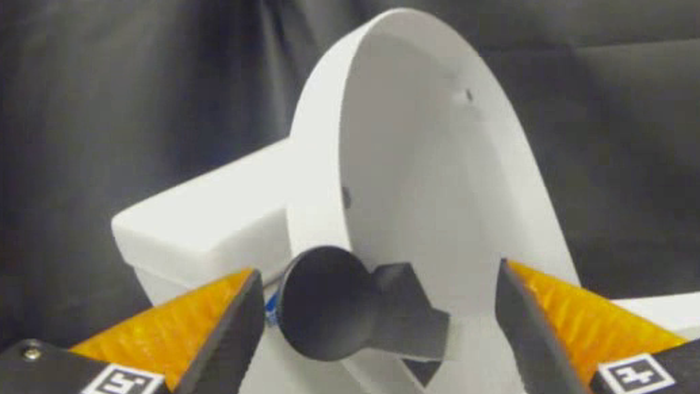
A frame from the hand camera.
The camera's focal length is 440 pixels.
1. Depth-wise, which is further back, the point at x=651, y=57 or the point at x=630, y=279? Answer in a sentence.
The point at x=630, y=279 is further away.
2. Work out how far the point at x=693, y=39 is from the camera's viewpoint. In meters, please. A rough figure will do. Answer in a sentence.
Its depth is about 0.44 m.
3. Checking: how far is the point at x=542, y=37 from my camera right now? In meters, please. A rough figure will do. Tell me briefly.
About 0.57 m from the camera.
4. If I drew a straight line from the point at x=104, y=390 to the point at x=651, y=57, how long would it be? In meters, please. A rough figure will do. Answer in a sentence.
It comes to 0.68 m.
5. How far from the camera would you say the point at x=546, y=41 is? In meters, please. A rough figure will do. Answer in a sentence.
The depth is 0.57 m.
